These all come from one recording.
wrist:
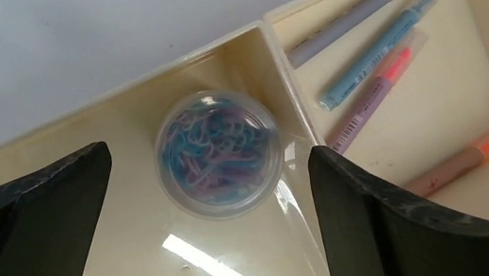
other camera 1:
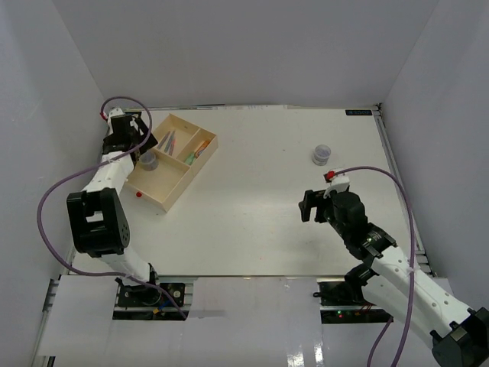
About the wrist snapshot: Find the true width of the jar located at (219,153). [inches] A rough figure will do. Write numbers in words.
Two inches.

